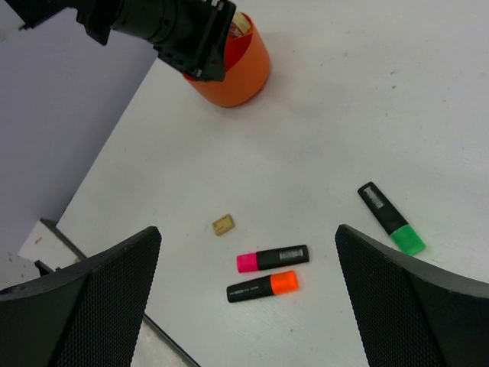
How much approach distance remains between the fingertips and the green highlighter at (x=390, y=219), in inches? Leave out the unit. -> 4.9
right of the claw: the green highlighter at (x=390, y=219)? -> Yes.
